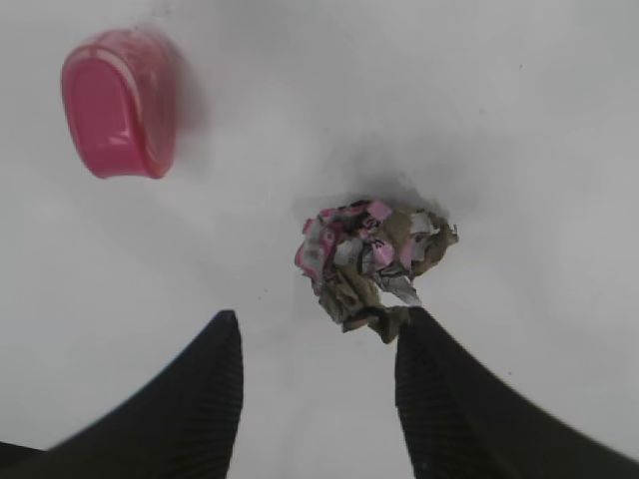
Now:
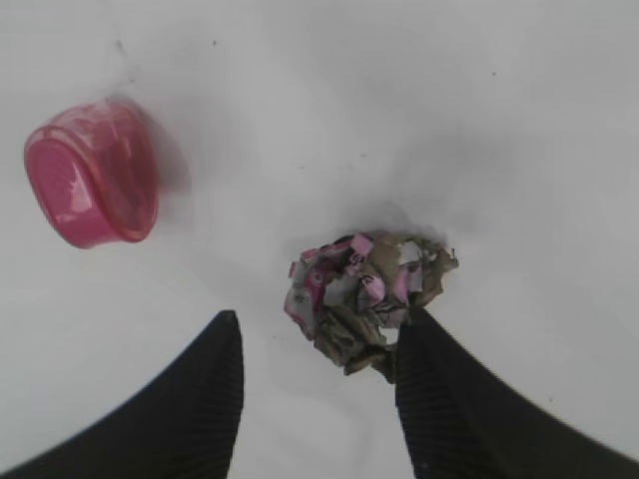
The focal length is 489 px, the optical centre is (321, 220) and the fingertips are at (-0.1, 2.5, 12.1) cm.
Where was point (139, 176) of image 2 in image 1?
[162, 112]
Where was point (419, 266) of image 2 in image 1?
[424, 237]
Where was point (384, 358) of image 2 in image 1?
[380, 320]
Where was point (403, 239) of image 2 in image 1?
[414, 209]
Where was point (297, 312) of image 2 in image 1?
[311, 267]
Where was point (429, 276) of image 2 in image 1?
[432, 248]
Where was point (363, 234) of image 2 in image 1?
[382, 201]
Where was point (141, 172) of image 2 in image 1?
[164, 108]
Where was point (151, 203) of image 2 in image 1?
[171, 140]
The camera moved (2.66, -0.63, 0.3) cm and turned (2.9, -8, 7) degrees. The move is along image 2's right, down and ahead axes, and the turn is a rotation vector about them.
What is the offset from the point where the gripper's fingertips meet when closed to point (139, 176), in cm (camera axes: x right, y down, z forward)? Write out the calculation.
Same point in image 1: (162, 112)
Lens distortion: small
Without the rotation = (162, 112) rotated by (-2.9, 8, -7) degrees = (226, 156)
Disparity in x = 226 - 139 = 87 px
Pixels from centre = 226 - 321 = -95 px
Depth = (focal length * move right - pixels from centre * move ahead) / disparity = (489 * 2.66 - (-95) * 0.3) / 87 = (1300.74 - (-28.5)) / 87 = 1329.24 / 87 = 15.3 cm
Right of the camera = (x - centre x) * depth / focal length = (139 - 321) * 15.3 / 489 = -5.7 cm
Down from the camera = (y - centre y) * depth / focal length = (176 - 220) * 15.3 / 489 = -1.4 cm
Offset = (right, down, depth) - fingertips = (-5.7, -1.4, 15.3) - (-0.1, 2.5, 12.1) = (-5.6, -3.9, 3.2) cm
Would the fingertips close on that exact spot? no
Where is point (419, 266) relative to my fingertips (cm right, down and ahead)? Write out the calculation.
Same point in image 1: (424, 237)
Lens distortion: small
Without the rotation = (424, 237) rotated by (-2.9, 8, -7) degrees = (501, 245)
Disparity in x = 501 - 419 = 82 px
Pixels from centre = 501 - 321 = 180 px
Depth = (focal length * move right - pixels from centre * move ahead) / disparity = (489 * 2.66 - 180 * 0.3) / 82 = (1300.74 - 54) / 82 = 1246.74 / 82 = 15.2 cm
Right of the camera = (x - centre x) * depth / focal length = (419 - 321) * 15.2 / 489 = 3.0 cm
Down from the camera = (y - centre y) * depth / focal length = (266 - 220) * 15.2 / 489 = 1.4 cm
Offset = (right, down, depth) - fingertips = (3.0, 1.4, 15.2) - (-0.1, 2.5, 12.1) = (3.1, -1.1, 3.1) cm
Would the fingertips close on that exact spot? no
